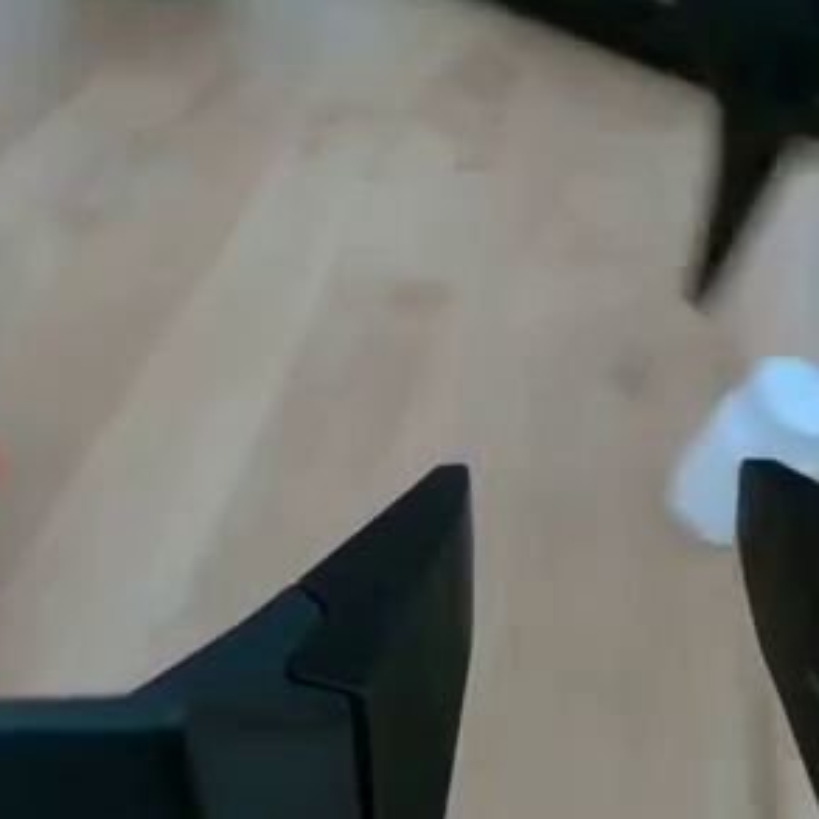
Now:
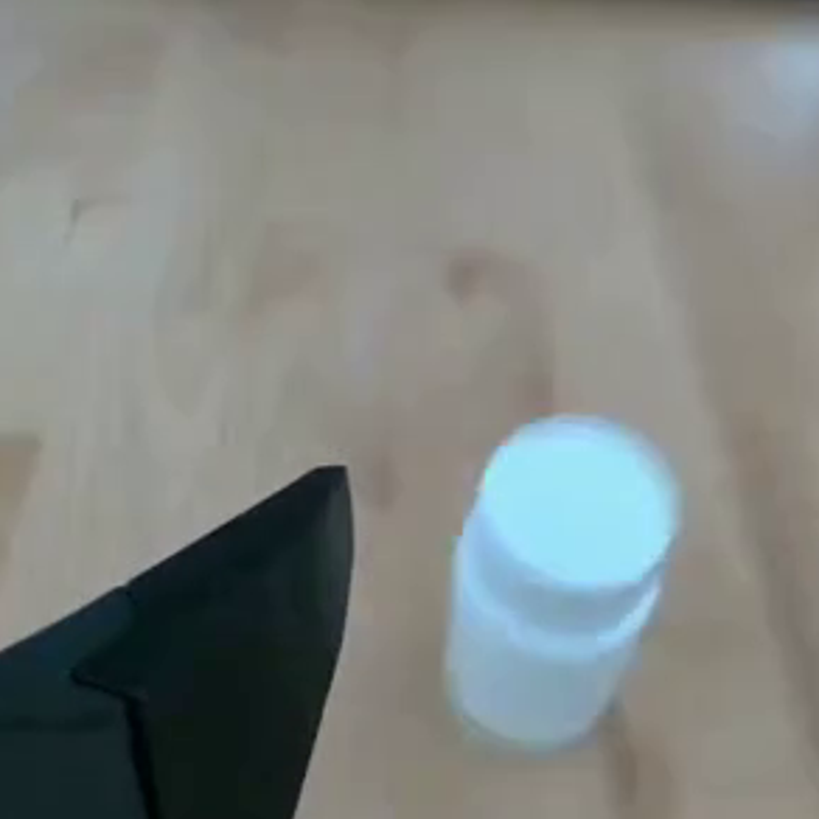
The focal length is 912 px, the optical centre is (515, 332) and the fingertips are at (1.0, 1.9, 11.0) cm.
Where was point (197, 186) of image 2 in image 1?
[530, 173]
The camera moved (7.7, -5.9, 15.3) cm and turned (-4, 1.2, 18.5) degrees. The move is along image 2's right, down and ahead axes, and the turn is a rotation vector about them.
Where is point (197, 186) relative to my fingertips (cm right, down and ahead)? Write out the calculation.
In image 1: (530, 173)
Lens distortion: small
Corrected for the turn = (530, 173) rotated by (4, -1.2, -18.5) degrees = (449, 114)
Parallax in x = 449 - 197 = 252 px
Pixels from centre = 449 - 515 = -66 px
Depth = (focal length * move right - pixels from centre * move ahead) / parallax = (912 * 7.7 - (-66) * 15.3) / 252 = (7022.4 - (-1009.8)) / 252 = 8032.2 / 252 = 31.9 cm
Right of the camera = (x - centre x) * depth / focal length = (197 - 515) * 31.9 / 912 = -11.1 cm
Down from the camera = (y - centre y) * depth / focal length = (186 - 332) * 31.9 / 912 = -5.1 cm
From the fingertips = (right, down, depth) - fingertips = (-11.1, -5.1, 31.9) - (1.0, 1.9, 11.0) = (-12.1, -7.0, 20.9) cm
Between the fingers? no
